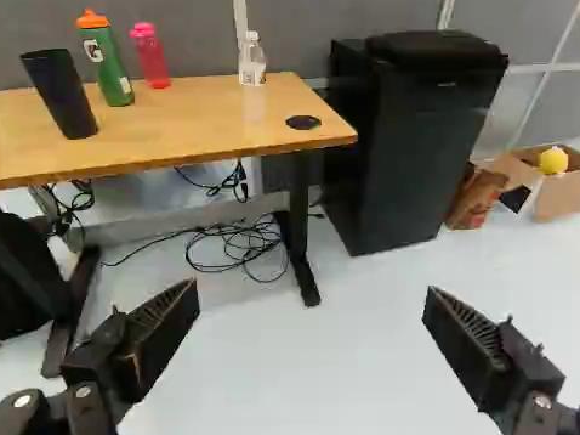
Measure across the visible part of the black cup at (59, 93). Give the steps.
Physical size ≈ 7.9 cm
Edge pixels: (43, 100), (80, 85)
Apparent size = √((80 - 43)² + (100 - 85)²) = 40 px
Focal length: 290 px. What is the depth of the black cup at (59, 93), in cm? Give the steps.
Depth = focal length × physical size / apparent size = 290 × 7.9 / 40 = 57.3 cm
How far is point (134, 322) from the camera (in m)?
0.13
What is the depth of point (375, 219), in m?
1.22
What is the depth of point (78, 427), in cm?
9.0
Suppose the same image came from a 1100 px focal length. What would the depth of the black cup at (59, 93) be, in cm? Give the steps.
Depth = focal length × physical size / apparent size = 1100 × 7.9 / 40 = 217.2 cm
